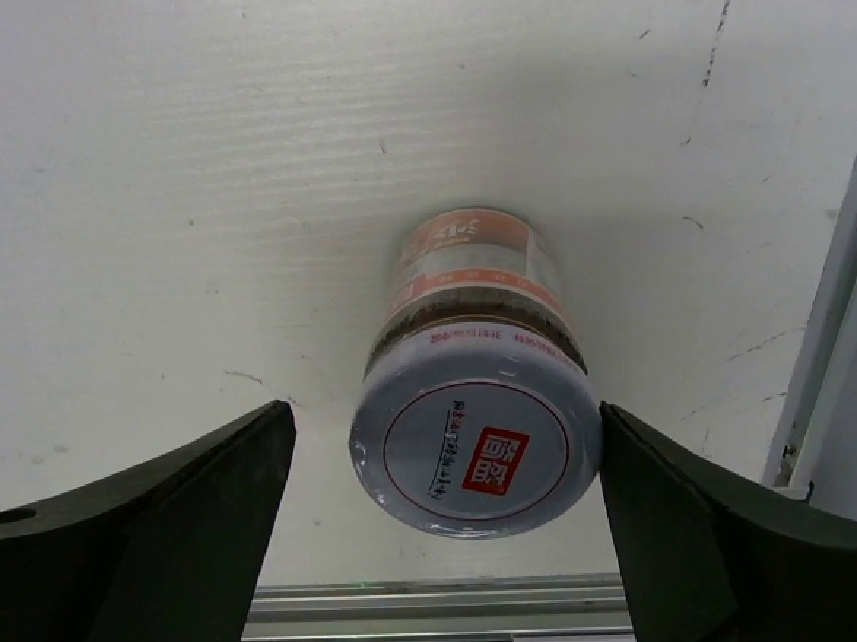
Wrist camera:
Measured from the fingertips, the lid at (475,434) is 2.1 centimeters away.
